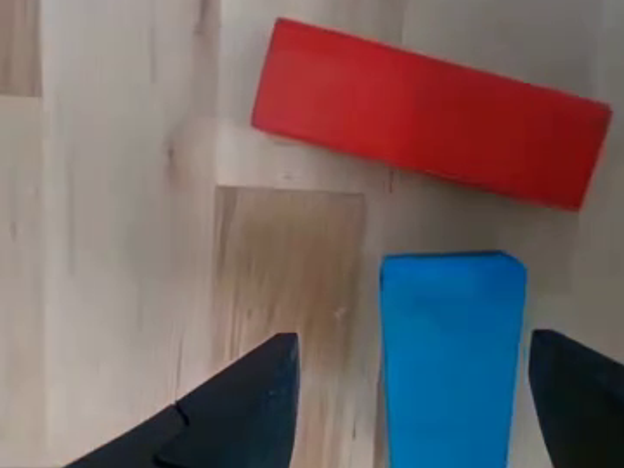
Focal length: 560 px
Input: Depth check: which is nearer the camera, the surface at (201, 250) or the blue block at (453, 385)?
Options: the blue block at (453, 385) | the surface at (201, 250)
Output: the blue block at (453, 385)
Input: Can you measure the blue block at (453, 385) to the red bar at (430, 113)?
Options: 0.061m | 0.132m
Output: 0.061m
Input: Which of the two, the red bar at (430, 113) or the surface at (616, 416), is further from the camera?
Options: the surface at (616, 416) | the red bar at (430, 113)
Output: the red bar at (430, 113)
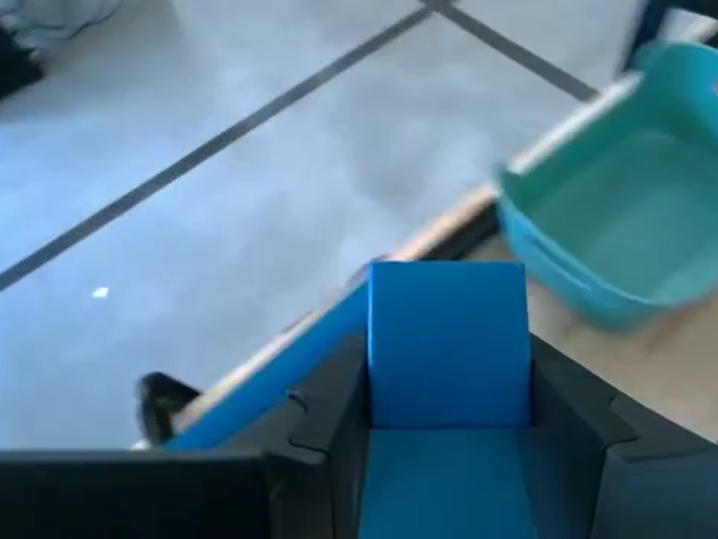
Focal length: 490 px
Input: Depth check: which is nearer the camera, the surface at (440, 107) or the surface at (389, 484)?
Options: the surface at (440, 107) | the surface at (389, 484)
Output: the surface at (389, 484)
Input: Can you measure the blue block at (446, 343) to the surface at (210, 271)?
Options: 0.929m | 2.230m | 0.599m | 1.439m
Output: 1.439m
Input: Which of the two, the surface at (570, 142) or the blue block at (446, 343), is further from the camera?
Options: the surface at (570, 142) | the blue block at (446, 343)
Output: the surface at (570, 142)
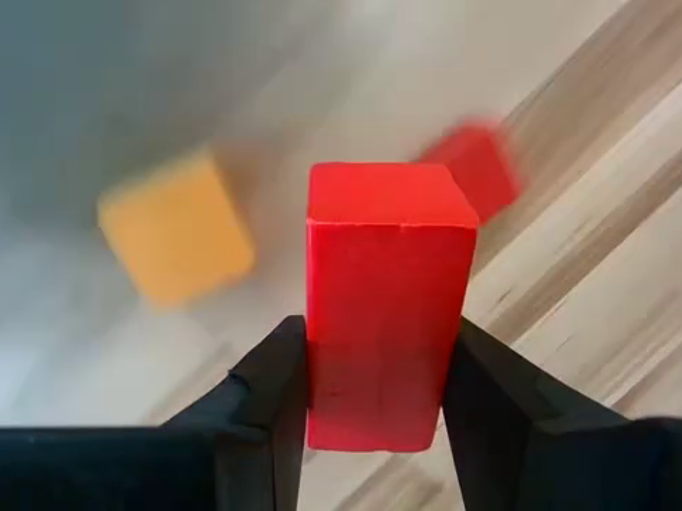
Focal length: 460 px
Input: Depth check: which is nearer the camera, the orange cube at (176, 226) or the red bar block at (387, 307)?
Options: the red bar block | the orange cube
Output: the red bar block
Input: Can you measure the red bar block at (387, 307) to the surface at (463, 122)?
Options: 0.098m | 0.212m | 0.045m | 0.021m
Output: 0.098m
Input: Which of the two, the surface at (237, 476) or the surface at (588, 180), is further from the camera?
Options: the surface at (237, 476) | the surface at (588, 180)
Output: the surface at (588, 180)
